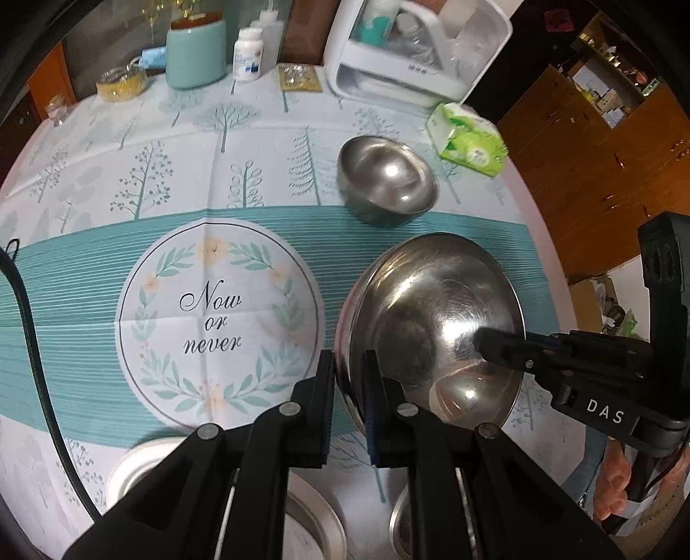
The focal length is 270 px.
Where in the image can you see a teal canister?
(196, 52)

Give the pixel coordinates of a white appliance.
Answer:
(414, 48)

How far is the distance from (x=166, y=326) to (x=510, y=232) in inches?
18.78

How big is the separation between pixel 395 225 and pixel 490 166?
26.9 centimetres

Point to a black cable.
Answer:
[30, 323]

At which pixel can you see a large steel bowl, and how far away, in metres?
(431, 310), 0.154 metres

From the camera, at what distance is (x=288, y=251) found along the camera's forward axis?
24.8cm

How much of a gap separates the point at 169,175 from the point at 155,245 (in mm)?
94

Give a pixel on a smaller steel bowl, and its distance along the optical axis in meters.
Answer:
[386, 179], 0.271 meters

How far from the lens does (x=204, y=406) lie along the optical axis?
183mm

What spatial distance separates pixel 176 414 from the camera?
173 mm

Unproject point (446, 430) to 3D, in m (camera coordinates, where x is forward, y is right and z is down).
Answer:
(0.065, 0.030, 0.040)

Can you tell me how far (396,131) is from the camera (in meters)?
0.362

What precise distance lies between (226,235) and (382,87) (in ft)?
1.146

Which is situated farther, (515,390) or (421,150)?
(421,150)

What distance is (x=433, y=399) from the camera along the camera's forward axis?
147 millimetres

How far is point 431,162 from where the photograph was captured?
35.8 cm

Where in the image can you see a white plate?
(130, 474)

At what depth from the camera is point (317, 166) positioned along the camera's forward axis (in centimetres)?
29.2

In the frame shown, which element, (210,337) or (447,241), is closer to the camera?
(447,241)

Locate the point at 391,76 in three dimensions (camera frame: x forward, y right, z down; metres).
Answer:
(0.305, 0.075, -0.333)

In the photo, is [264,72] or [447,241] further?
[264,72]

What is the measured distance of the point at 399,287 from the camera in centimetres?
14.5
